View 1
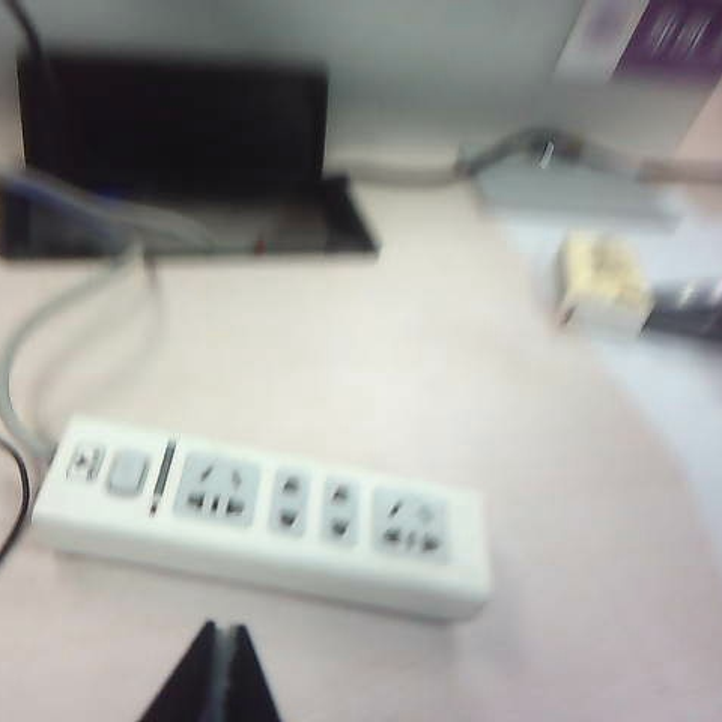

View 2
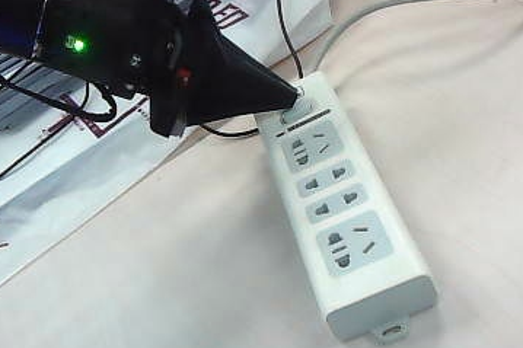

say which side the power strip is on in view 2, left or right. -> Right
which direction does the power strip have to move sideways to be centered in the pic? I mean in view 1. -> Right
